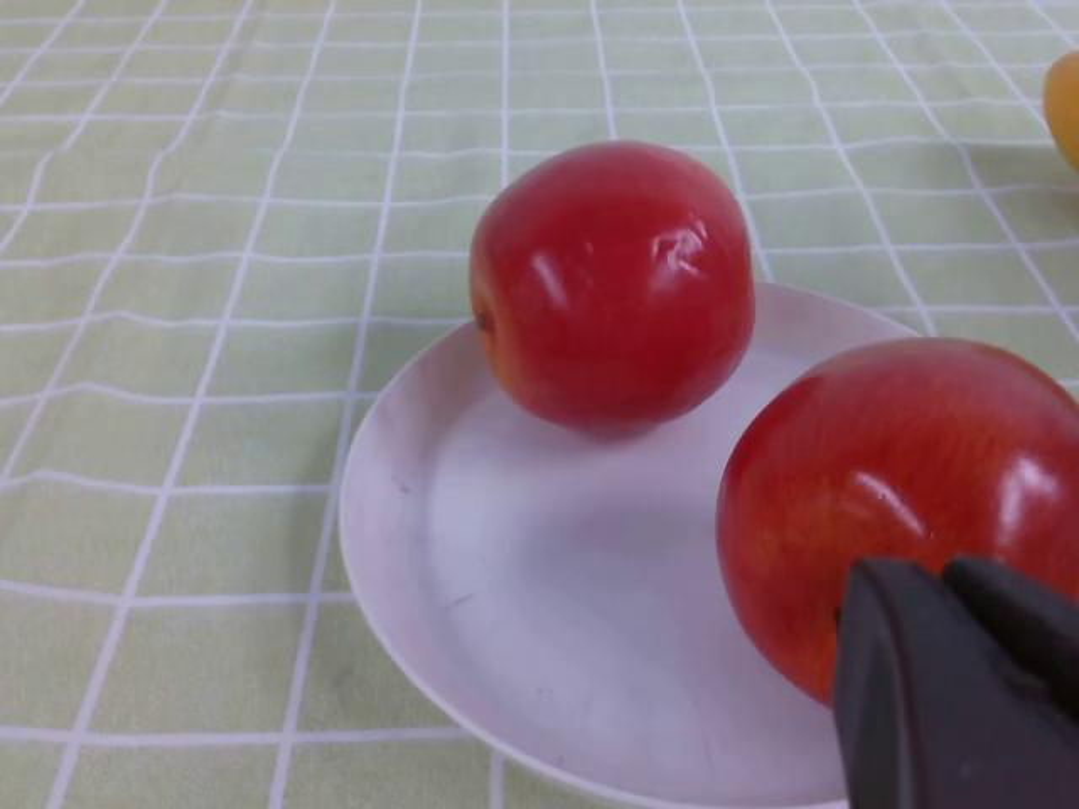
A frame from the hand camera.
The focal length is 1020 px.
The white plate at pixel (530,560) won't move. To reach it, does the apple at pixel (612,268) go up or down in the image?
down
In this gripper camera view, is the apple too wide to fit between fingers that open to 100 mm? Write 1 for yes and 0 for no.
0
